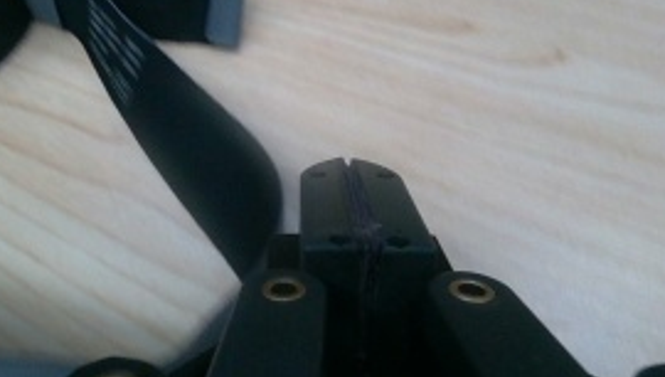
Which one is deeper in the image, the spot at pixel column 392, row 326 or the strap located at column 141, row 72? strap located at column 141, row 72
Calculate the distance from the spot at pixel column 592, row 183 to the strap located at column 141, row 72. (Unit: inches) 5.5
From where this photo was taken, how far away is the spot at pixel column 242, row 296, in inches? 2.8
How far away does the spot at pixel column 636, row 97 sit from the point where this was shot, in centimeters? 18.5
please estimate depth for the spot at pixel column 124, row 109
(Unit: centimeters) 16.4
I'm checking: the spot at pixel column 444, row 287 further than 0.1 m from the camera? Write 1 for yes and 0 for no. 0
